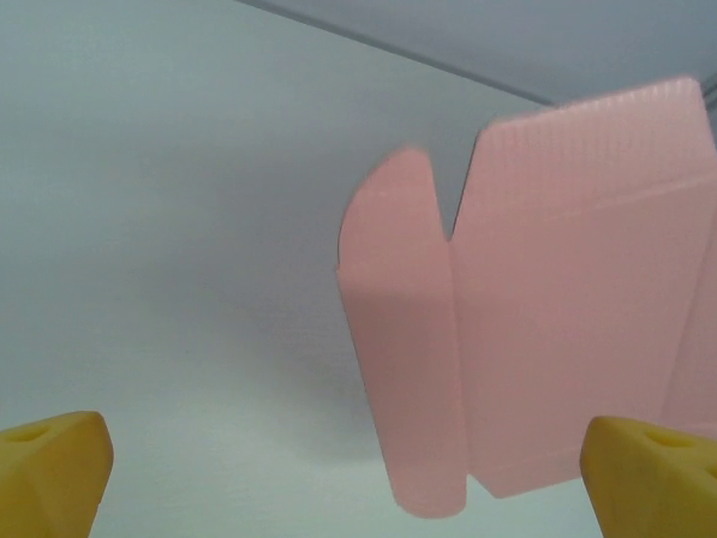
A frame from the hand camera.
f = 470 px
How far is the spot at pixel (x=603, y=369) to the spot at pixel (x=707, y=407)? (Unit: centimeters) 6.2
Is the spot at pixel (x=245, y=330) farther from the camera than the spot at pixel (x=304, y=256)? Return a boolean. false
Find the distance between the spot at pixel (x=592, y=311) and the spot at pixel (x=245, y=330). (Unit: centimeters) 22.0
